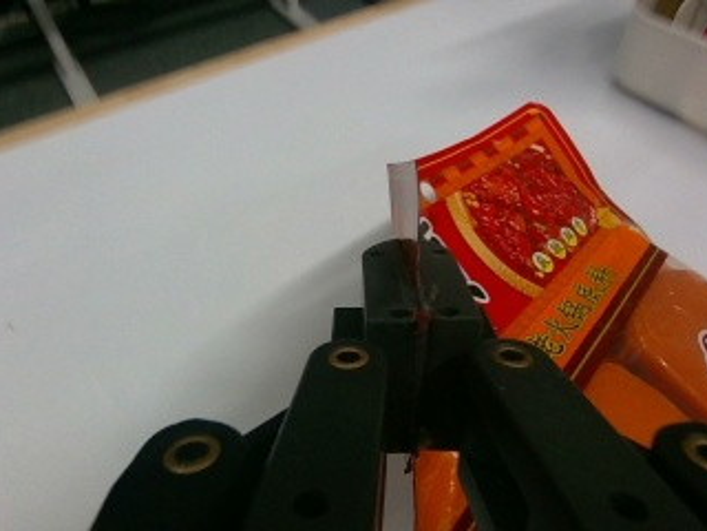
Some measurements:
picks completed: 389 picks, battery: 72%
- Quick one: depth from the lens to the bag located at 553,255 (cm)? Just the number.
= 17.7
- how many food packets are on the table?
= just one
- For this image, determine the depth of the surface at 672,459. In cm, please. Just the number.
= 5.5
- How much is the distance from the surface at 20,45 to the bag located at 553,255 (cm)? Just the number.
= 194.9
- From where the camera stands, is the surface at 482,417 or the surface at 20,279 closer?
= surface at 482,417
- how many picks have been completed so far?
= 389 picks
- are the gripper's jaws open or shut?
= the jaws are shut, with their tips pressed together.
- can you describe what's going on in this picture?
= a black gripper is reaching over a white table, right by a red and orange food packet with chinese writing on it. part of a pale container shows in the top right corner, and the dark floor is visible past the table's edge.
